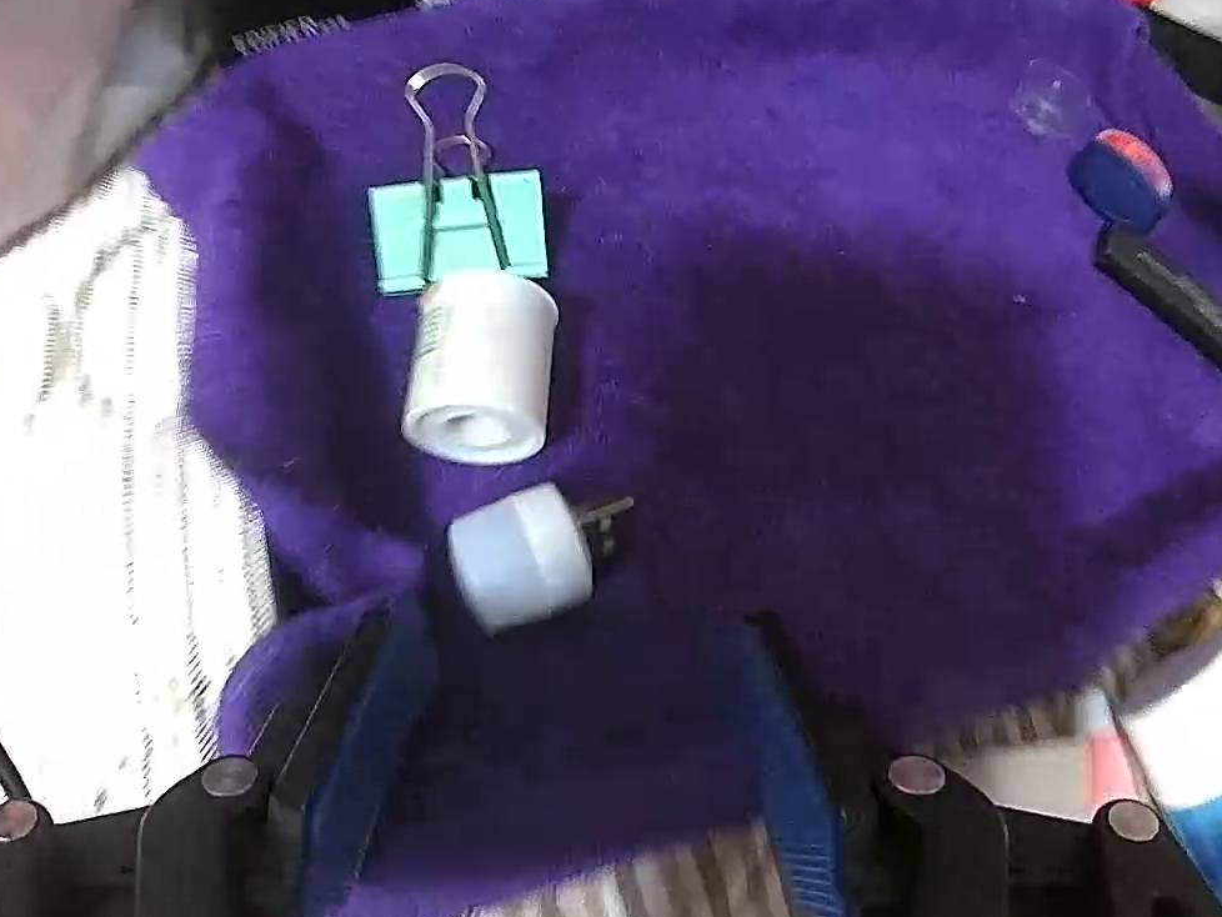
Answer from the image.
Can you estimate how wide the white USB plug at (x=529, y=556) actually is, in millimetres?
24 mm

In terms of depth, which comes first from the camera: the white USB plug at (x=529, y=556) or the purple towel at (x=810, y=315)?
the white USB plug

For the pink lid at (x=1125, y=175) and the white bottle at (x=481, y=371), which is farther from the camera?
the pink lid

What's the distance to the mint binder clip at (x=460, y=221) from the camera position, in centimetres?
17.9 cm

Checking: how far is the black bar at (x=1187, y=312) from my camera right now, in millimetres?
180 mm

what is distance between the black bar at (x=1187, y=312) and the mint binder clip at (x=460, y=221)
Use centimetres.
21.9 cm

